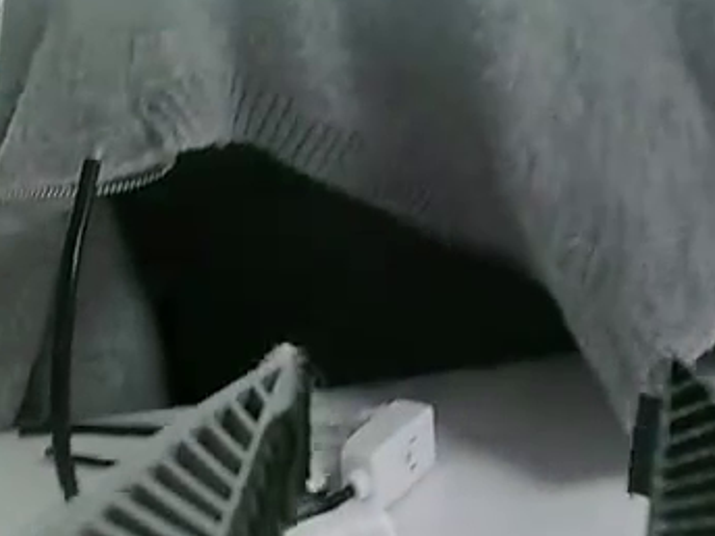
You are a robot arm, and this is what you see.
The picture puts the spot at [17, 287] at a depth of 0.471 m.
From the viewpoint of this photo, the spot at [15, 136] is 0.406 m away.
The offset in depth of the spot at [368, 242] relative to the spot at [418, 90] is 0.084 m.
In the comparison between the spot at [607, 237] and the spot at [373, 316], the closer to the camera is the spot at [607, 237].
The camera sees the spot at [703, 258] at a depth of 0.374 m.
